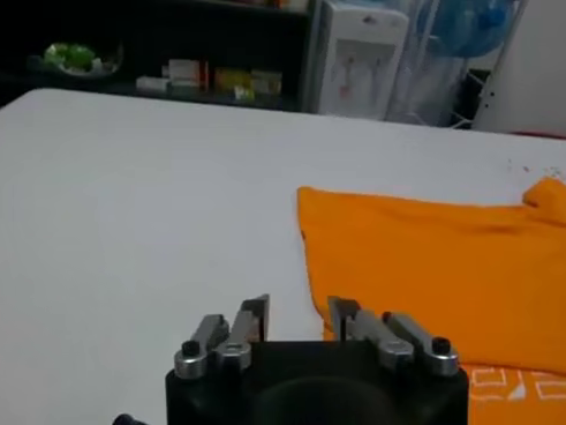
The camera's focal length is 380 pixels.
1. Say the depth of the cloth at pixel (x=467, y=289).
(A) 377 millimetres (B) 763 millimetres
A
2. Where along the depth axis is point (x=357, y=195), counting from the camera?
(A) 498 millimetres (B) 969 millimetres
A
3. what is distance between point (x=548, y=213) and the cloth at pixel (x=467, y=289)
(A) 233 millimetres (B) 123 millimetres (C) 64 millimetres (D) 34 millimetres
A
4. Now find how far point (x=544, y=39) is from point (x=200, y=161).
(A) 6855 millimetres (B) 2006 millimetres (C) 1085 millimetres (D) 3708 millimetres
B
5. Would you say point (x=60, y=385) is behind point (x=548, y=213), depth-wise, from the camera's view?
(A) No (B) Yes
A
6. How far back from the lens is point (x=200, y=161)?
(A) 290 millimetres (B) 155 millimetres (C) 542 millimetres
C
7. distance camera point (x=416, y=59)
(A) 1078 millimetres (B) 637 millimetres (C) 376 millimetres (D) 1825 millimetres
D
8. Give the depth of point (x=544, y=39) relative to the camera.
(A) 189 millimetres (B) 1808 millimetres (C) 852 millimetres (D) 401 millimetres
B
